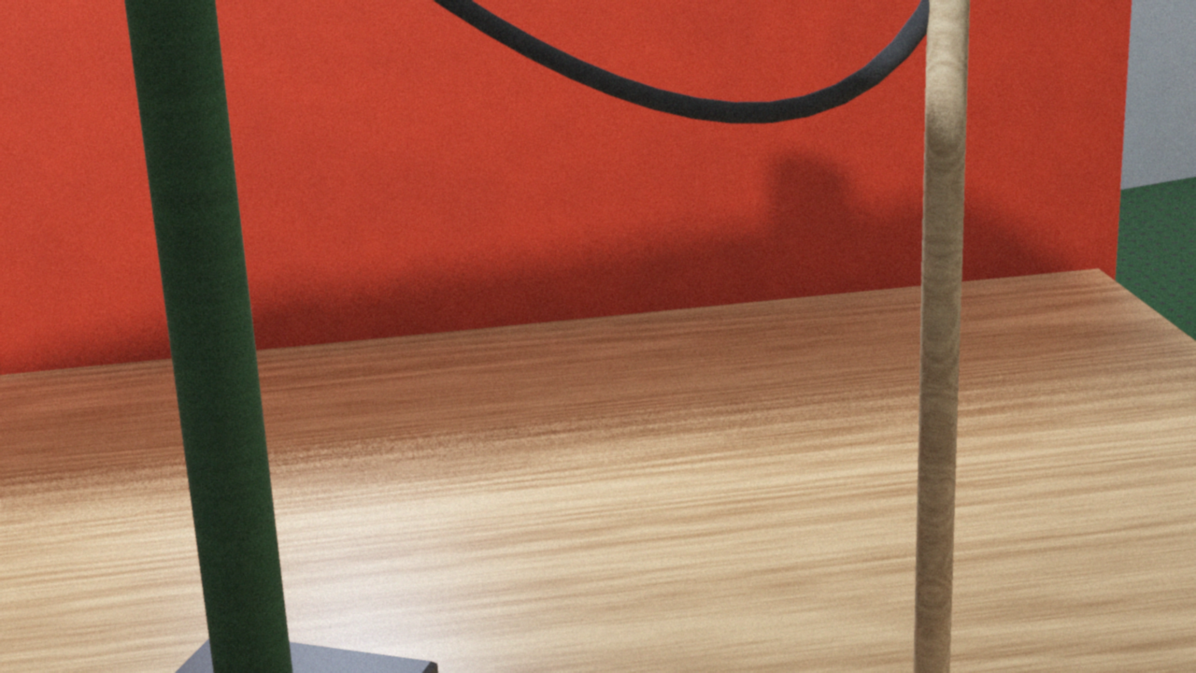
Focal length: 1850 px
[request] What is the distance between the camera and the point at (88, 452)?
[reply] Looks like 100.4 cm.
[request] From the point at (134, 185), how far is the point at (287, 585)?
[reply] That's roughly 34.1 cm.
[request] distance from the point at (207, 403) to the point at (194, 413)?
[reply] Straight line: 0.7 cm.
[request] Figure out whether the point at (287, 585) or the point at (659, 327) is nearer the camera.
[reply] The nearer one is the point at (287, 585).
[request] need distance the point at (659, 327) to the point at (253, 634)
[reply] My estimate is 49.9 cm.
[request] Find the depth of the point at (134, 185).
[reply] Its depth is about 109.2 cm.
